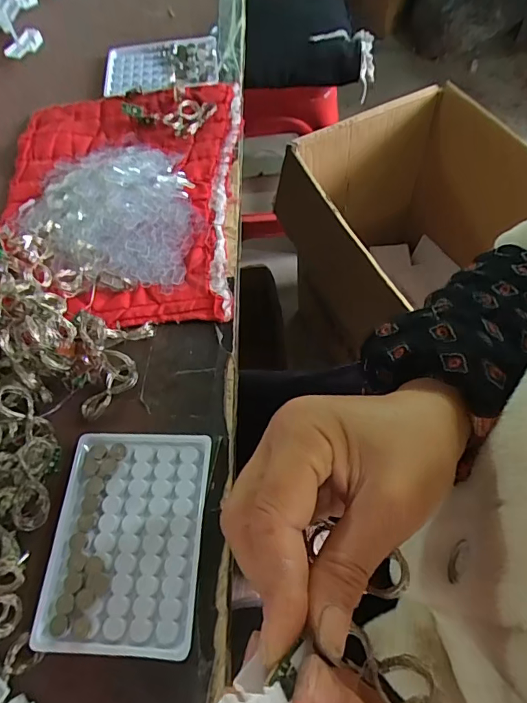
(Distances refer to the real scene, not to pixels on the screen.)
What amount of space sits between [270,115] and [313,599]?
3.473 feet

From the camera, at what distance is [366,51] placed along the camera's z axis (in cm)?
89.7

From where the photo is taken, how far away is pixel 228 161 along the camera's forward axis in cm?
46.0

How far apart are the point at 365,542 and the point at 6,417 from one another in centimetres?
26.3

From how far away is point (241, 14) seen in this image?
61.8 centimetres

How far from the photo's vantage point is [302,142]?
2.636 ft

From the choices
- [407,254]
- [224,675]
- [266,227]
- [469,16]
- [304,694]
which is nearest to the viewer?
[304,694]

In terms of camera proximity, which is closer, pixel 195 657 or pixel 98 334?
pixel 195 657

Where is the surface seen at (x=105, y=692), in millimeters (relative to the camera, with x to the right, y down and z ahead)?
(-91, 197, 268)

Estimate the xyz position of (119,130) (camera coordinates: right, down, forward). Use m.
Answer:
(-0.155, -0.238, 0.500)

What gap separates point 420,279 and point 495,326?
87.5 cm

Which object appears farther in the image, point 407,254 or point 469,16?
point 469,16

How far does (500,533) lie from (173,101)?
0.51 m

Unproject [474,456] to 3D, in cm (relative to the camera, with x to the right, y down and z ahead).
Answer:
(10.6, 5.2, 23.3)

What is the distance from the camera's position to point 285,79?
90.3cm

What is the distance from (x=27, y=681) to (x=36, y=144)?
47.1cm

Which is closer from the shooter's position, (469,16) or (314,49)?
(314,49)

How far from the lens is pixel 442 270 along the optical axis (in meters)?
1.06

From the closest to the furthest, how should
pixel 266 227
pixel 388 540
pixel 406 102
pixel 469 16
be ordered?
pixel 388 540 < pixel 406 102 < pixel 266 227 < pixel 469 16

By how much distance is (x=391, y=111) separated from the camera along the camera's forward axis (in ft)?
2.71

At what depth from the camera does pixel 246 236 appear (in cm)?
123.5

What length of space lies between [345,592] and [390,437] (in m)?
0.06

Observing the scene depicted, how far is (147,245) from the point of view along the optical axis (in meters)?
0.41
